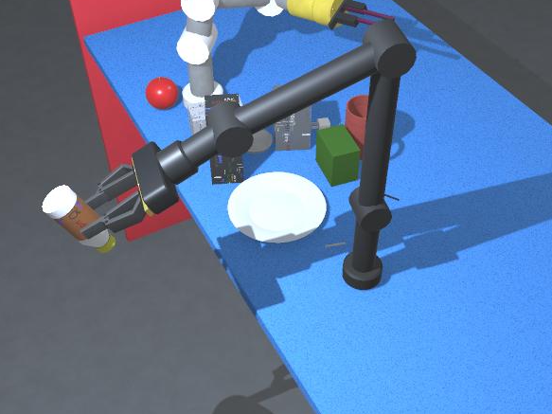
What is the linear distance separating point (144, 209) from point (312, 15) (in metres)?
0.724

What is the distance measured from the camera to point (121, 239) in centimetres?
248.7

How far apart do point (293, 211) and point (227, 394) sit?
847 millimetres

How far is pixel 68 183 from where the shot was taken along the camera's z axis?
268.5cm

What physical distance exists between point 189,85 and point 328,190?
17.62 inches

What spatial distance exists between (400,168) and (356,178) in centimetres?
10.6

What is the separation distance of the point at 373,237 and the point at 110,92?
1.115m

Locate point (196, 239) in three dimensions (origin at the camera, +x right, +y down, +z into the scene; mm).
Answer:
(-278, 113, 2484)

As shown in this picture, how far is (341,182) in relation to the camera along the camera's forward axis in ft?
4.874

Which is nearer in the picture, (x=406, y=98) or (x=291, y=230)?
(x=291, y=230)

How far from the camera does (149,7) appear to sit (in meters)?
1.927

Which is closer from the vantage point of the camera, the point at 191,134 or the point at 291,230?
the point at 291,230

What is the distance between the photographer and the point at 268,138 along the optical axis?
157.7cm

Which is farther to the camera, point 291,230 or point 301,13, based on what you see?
point 301,13

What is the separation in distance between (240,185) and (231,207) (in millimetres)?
63

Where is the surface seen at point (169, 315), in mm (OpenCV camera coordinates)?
(-341, 344, 2261)

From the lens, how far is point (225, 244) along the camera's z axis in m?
1.377

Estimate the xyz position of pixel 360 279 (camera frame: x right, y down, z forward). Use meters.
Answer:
(0.151, 0.129, 1.275)

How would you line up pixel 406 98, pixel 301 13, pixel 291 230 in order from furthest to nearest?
pixel 406 98, pixel 301 13, pixel 291 230

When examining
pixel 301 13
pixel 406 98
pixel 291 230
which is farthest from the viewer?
pixel 406 98

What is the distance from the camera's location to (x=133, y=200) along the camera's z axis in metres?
1.008

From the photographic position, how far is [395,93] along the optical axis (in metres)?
1.000

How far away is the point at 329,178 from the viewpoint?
4.852ft
